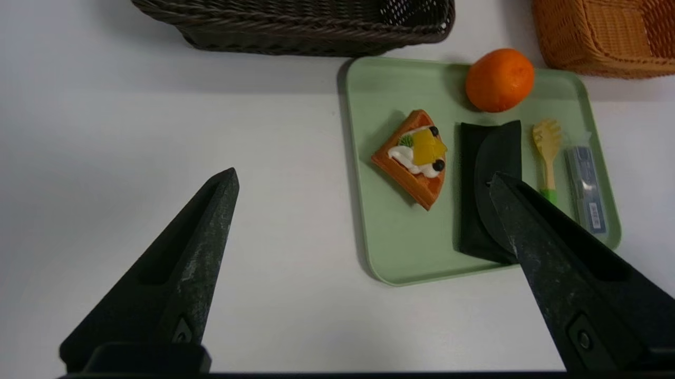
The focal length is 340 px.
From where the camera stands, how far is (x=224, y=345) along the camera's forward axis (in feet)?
1.02

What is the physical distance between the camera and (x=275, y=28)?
287mm

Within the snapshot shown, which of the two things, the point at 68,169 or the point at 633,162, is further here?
the point at 633,162

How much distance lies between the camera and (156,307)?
6.8 cm

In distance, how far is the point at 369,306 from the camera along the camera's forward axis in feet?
1.17

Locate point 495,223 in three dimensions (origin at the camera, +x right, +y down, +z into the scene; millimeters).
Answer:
(178, 36, 380)

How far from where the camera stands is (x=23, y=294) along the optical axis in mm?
277

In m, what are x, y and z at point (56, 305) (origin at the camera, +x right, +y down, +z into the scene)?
(-0.235, 0.095, 0.281)

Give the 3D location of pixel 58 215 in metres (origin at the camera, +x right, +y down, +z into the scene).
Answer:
(-0.244, 0.021, 0.295)

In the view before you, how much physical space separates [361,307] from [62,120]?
1.113ft

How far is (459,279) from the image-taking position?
1.291ft

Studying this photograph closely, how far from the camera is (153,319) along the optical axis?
66 millimetres

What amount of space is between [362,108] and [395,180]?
0.314 feet

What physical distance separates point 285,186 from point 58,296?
0.22 meters

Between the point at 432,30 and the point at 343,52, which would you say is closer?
the point at 432,30

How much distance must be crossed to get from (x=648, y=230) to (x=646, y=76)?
24.3cm

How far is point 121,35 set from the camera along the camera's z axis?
342mm

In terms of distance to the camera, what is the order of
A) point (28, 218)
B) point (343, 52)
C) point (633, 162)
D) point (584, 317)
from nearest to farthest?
point (584, 317) < point (28, 218) < point (343, 52) < point (633, 162)

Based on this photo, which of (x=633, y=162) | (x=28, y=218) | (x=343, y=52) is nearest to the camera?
(x=28, y=218)

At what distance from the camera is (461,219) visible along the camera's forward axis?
0.40 meters

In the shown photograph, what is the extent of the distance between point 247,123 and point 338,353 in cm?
25.4

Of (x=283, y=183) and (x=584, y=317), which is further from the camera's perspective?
(x=283, y=183)

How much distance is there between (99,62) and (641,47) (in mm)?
792
